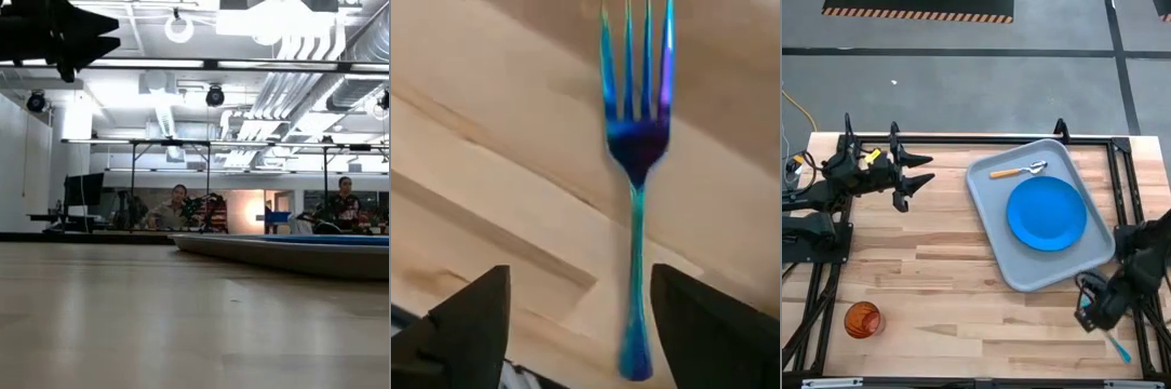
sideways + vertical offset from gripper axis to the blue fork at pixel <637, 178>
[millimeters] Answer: 28 right / 11 up
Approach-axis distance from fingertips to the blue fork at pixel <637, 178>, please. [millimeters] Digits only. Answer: 66
